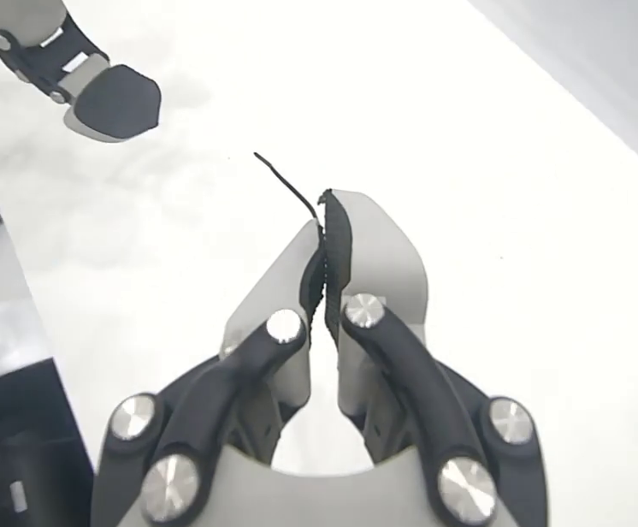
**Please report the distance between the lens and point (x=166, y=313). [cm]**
31.5 cm.

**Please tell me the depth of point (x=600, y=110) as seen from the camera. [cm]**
123.3 cm.

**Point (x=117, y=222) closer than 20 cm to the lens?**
No.

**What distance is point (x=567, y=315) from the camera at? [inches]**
13.3 in.

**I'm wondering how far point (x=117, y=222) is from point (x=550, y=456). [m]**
0.395 m.

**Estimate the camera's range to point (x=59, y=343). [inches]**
11.9 in.

